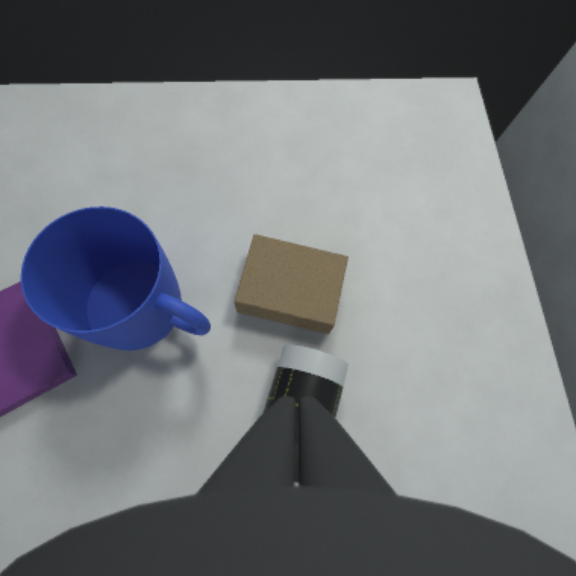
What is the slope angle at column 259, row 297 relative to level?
1°

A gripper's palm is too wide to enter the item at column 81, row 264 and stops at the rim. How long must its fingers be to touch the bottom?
0.08 meters

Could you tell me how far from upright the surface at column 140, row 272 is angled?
90°

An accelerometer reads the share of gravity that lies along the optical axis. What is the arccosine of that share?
19°

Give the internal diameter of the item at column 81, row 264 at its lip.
0.07 meters

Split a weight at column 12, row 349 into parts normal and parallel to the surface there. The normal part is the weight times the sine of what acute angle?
90°

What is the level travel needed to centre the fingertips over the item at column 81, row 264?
0.13 meters

